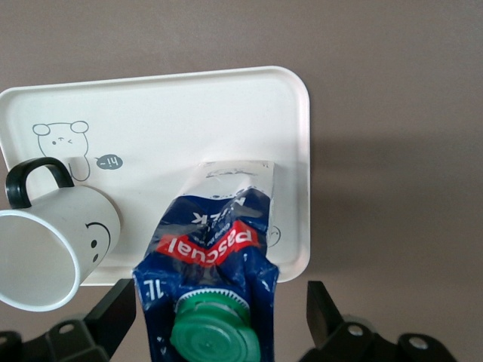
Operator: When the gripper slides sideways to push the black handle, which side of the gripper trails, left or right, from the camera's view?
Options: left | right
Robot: right
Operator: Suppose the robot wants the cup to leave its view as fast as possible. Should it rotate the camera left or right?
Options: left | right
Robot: right
